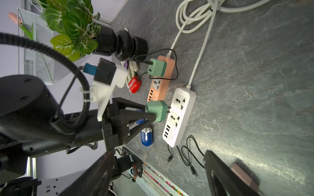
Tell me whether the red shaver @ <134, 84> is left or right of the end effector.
Left.
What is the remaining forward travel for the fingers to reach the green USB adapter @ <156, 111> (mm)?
132 mm.
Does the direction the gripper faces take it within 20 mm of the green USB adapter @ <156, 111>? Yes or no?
No.
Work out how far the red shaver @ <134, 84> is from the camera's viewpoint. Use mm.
464 mm.
